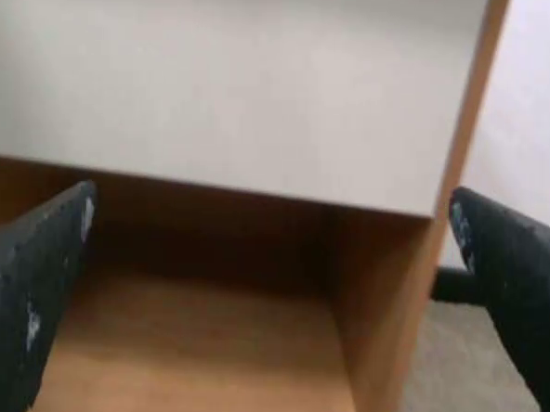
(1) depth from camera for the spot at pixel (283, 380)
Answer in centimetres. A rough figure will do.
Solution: 52cm
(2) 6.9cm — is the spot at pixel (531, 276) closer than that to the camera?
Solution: no
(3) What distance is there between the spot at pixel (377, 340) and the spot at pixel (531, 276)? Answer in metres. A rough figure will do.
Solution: 0.38m
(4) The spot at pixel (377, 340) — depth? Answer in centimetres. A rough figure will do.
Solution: 47cm
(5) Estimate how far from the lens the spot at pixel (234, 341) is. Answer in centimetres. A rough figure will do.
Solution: 55cm
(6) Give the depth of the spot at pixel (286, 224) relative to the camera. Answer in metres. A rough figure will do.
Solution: 0.72m
